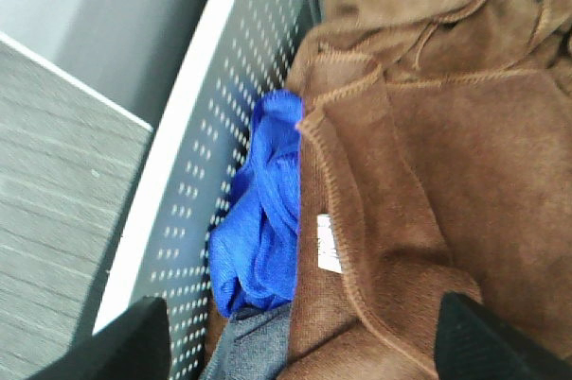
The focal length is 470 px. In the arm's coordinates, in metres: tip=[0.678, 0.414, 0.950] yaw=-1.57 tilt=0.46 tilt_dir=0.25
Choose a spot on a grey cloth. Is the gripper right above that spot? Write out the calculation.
Grey cloth: pixel (242, 354)
Where the gripper would land: (323, 286)
Gap right in the picture ~ -0.044 m
Gap up in the picture ~ -0.039 m
Picture right, in the arm's axes = (cos(yaw), sin(yaw)) = (cos(-1.57), sin(-1.57)) = (0.001, -1.000)
Picture up, in the arm's axes = (-sin(yaw), cos(yaw)) = (1.000, 0.001)
Move = gap right * picture right + gap up * picture up = -0.044 * (0.001, -1.000) + (-0.039) * (1.000, 0.001) = (-0.039, 0.044) m
Goal = tip + move = (0.678, 0.414) + (-0.039, 0.044) = (0.639, 0.458) m
Length of the move = sqrt((-0.039)**2 + 0.044**2) = 0.059 m
Lined up (within 0.02 m)? 0.059 >= 0.02, so no
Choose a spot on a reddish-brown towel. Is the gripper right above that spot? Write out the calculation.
Reddish-brown towel: pixel (455, 189)
Where the gripper would land: (323, 286)
Gap right in the picture ~ 0.070 m
Gap up in the picture ~ 0.053 m
Picture right, in the arm's axes = (cos(yaw), sin(yaw)) = (cos(-1.57), sin(-1.57)) = (0.001, -1.000)
Picture up, in the arm's axes = (-sin(yaw), cos(yaw)) = (1.000, 0.001)
Move = gap right * picture right + gap up * picture up = 0.070 * (0.001, -1.000) + 0.053 * (1.000, 0.001) = (0.053, -0.070) m
Goal = tip + move = (0.678, 0.414) + (0.053, -0.070) = (0.731, 0.344) m
Length of the move = sqrt(0.053**2 + (-0.070)**2) = 0.088 m
Lined up (within 0.02 m)? 0.088 >= 0.02, so no
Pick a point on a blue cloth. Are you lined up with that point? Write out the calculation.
Blue cloth: pixel (265, 216)
Where the gripper would land: (323, 286)
Gap right in the picture ~ -0.036 m
Gap up in the picture ~ 0.037 m
Picture right, in the arm's axes = (cos(yaw), sin(yaw)) = (cos(-1.57), sin(-1.57)) = (0.001, -1.000)
Picture up, in the arm's axes = (-sin(yaw), cos(yaw)) = (1.000, 0.001)
Move = gap right * picture right + gap up * picture up = -0.036 * (0.001, -1.000) + 0.037 * (1.000, 0.001) = (0.037, 0.036) m
Goal = tip + move = (0.678, 0.414) + (0.037, 0.036) = (0.715, 0.450) m
Length of the move = sqrt(0.037**2 + 0.036**2) = 0.052 m
Lined up (within 0.02 m)? 0.052 >= 0.02, so no
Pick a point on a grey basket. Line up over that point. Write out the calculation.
Grey basket: pixel (204, 189)
Where the gripper would land: (323, 286)
Gap right in the picture ~ -0.061 m
Gap up in the picture ~ 0.048 m
Picture right, in the arm's axes = (cos(yaw), sin(yaw)) = (cos(-1.57), sin(-1.57)) = (0.001, -1.000)
Picture up, in the arm's axes = (-sin(yaw), cos(yaw)) = (1.000, 0.001)
Move = gap right * picture right + gap up * picture up = -0.061 * (0.001, -1.000) + 0.048 * (1.000, 0.001) = (0.048, 0.061) m
Goal = tip + move = (0.678, 0.414) + (0.048, 0.061) = (0.726, 0.475) m
Length of the move = sqrt(0.048**2 + 0.061**2) = 0.078 m
Lined up to begin with (within 0.02 m)? 0.078 >= 0.02, so no
